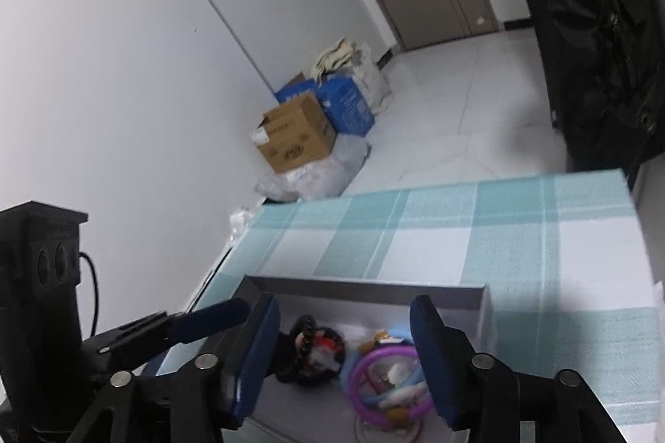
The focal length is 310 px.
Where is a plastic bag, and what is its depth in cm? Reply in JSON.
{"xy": [316, 180], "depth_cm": 109.1}
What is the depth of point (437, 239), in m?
0.247
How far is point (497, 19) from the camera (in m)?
1.668
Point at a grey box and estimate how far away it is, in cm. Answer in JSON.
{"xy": [313, 419], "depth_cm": 17.7}
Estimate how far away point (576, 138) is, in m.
0.325
